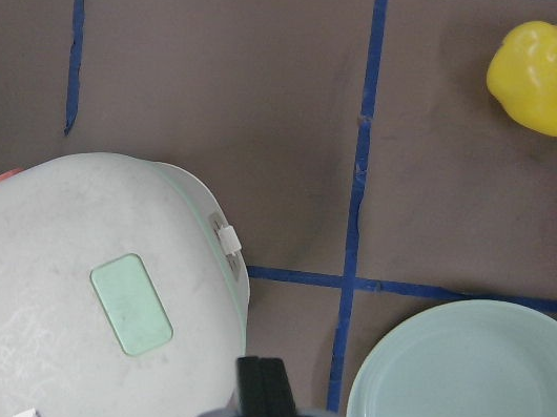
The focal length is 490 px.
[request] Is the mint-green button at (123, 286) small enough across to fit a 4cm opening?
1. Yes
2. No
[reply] 1
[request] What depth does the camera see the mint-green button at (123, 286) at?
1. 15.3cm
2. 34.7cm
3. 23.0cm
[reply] 3
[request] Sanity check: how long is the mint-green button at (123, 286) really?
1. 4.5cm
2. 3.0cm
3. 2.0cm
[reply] 1
